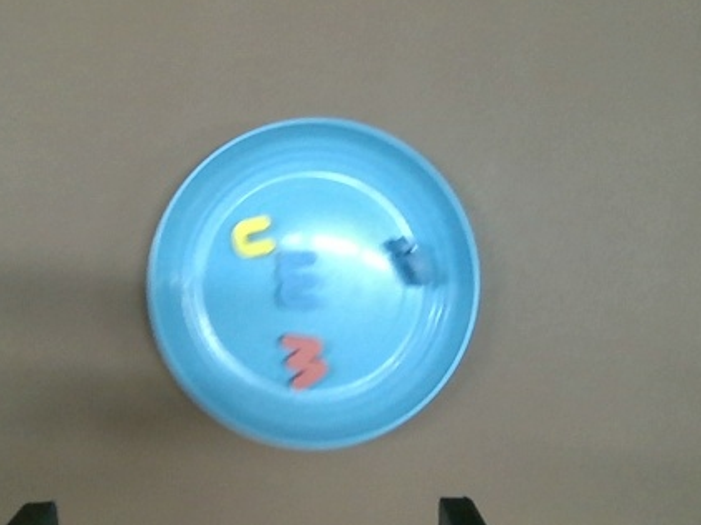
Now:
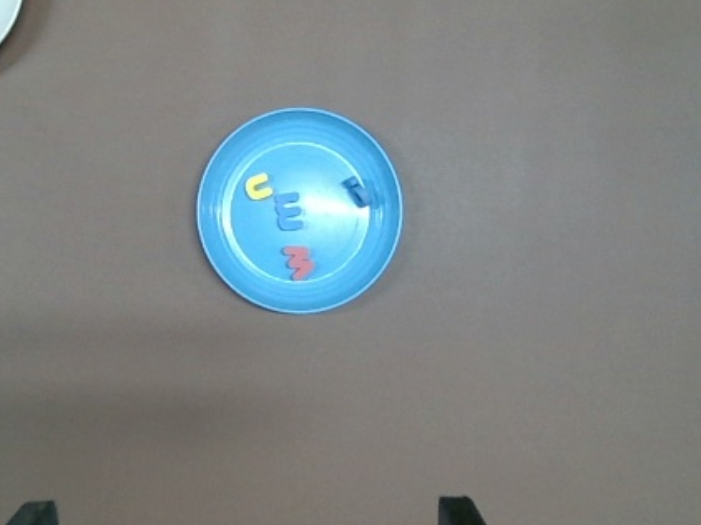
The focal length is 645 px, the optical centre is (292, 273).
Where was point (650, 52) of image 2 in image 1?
out of view
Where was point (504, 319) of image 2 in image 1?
[611, 480]
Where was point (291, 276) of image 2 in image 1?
[289, 382]
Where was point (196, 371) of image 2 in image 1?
[125, 512]
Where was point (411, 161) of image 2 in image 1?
[494, 222]
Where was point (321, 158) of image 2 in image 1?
[356, 202]
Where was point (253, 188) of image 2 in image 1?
[244, 238]
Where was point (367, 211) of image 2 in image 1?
[420, 293]
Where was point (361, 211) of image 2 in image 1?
[410, 292]
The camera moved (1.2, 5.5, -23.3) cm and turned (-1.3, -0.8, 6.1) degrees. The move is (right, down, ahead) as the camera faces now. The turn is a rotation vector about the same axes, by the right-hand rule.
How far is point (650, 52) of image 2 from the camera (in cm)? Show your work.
Same point in image 1: out of view, so can't triangulate
Estimated depth ~ 63.5 cm
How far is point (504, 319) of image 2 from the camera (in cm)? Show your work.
Same point in image 1: (611, 480)
Lens distortion: small
Without the rotation = (611, 480) rotated by (1.3, 0.8, -6.1) degrees = (640, 430)
Shift in x = 640 - 504 = 136 px
Pixels from centre = 640 - 292 = 348 px
Depth = (focal length * move right - pixels from centre * move ahead) / shift = (645 * 1.2 - 348 * (-23.3)) / 136 = (774 - (-8108.4)) / 136 = 8882.4 / 136 = 65.3 cm
